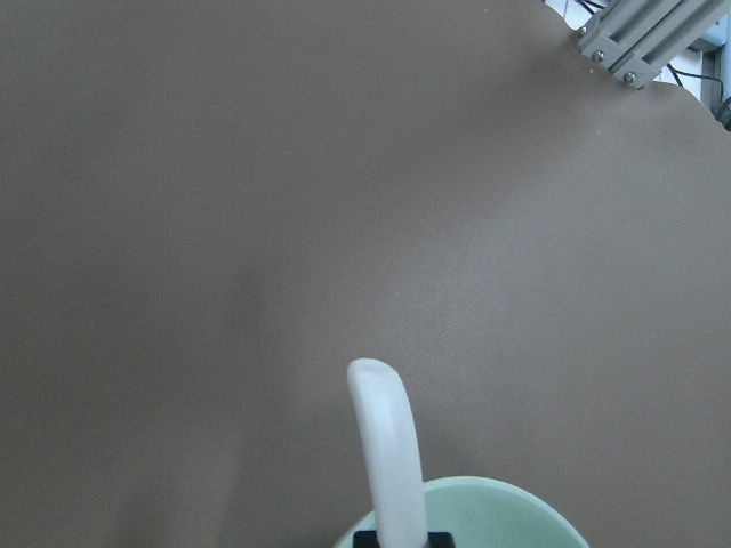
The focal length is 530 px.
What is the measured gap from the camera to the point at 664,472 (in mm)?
308

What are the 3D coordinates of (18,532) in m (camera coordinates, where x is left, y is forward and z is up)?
(0.125, 0.190, -0.092)

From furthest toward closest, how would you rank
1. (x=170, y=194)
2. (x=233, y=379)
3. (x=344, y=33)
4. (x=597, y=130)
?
1. (x=597, y=130)
2. (x=344, y=33)
3. (x=170, y=194)
4. (x=233, y=379)

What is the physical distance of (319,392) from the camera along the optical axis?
251mm

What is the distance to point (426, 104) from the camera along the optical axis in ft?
1.156

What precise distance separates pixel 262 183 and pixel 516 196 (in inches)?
6.63

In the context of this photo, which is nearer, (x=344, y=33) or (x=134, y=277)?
(x=134, y=277)

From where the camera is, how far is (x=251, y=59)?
0.313m

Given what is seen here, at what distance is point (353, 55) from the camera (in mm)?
345

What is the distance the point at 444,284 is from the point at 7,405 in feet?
0.698

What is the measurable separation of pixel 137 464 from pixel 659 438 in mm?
287

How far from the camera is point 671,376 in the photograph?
34.0 cm

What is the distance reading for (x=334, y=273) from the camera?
278 millimetres

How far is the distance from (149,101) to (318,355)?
160 mm

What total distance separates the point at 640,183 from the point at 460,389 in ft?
0.792

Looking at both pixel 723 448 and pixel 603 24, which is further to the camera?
pixel 603 24

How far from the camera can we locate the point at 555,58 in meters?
0.426

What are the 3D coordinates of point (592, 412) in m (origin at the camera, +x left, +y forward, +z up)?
(-0.130, 0.305, -0.078)

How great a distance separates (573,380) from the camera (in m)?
0.309

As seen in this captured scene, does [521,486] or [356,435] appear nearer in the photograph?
[356,435]

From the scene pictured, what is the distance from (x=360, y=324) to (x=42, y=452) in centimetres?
14.6

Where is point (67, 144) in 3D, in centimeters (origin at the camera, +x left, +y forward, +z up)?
(14.2, 25.3, 6.3)

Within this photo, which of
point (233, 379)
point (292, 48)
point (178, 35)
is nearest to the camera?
point (233, 379)
